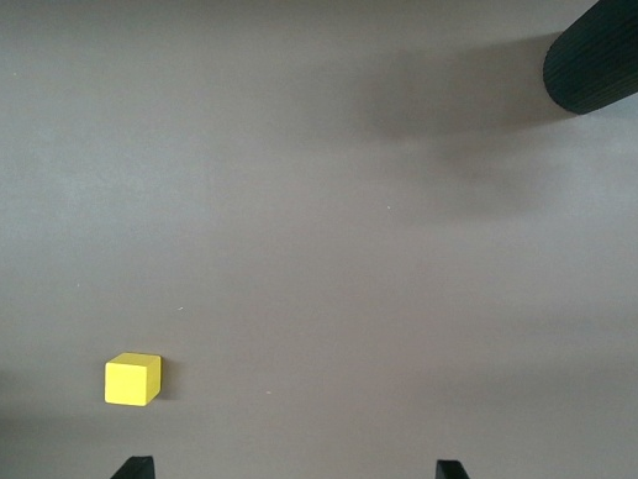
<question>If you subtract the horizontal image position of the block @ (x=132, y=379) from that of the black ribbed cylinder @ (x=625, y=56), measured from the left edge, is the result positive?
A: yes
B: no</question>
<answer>A</answer>
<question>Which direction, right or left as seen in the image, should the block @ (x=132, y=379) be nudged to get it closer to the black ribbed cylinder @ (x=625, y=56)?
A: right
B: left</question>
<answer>A</answer>
